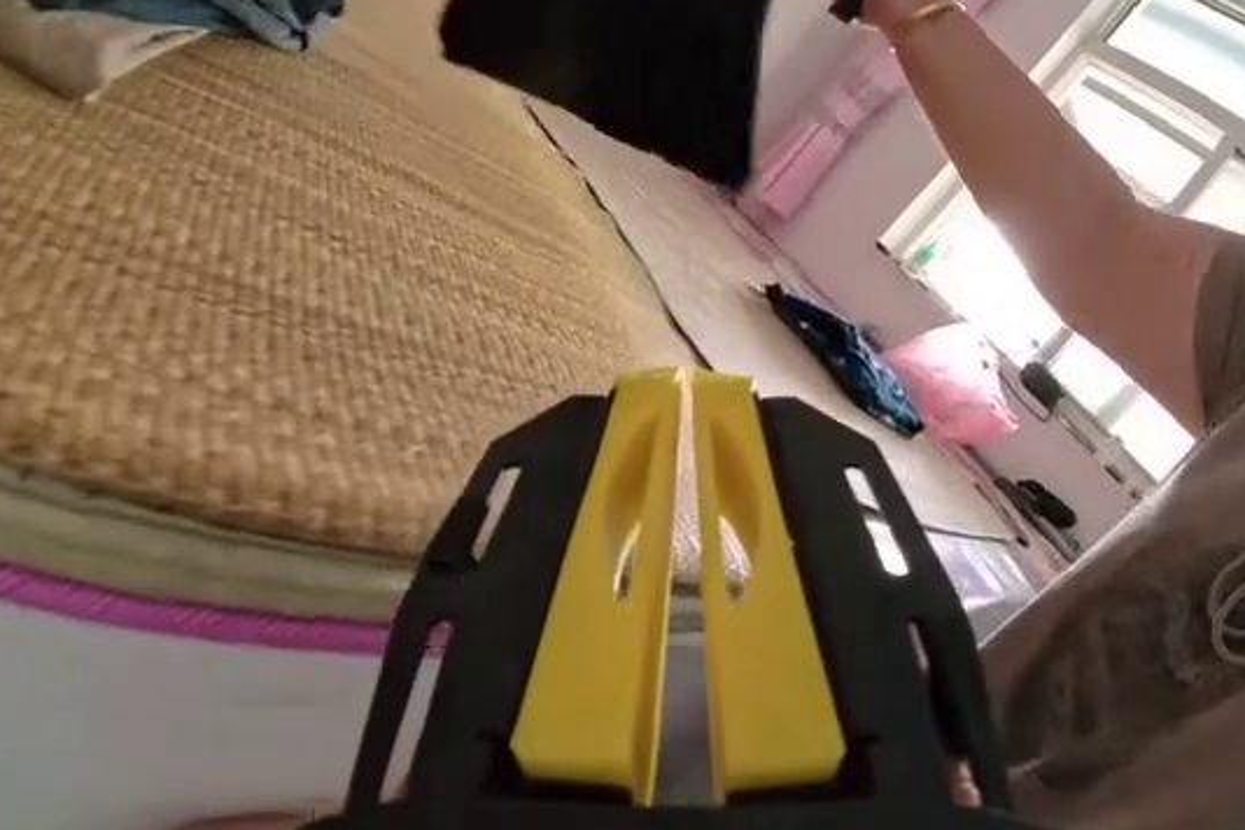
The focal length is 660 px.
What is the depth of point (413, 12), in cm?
107.6
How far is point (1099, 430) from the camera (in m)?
1.931
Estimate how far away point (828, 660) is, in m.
0.071
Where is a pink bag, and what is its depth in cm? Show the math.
Location: (957, 383)
Endpoints: (928, 331), (983, 442)
Size in the image = √((983 - 928)² + (442 - 331)²) = 124 px
Real size ≈ 32.7 cm
Depth = focal length × real size / size in the image = 660 × 32.7 / 124 = 174.0 cm
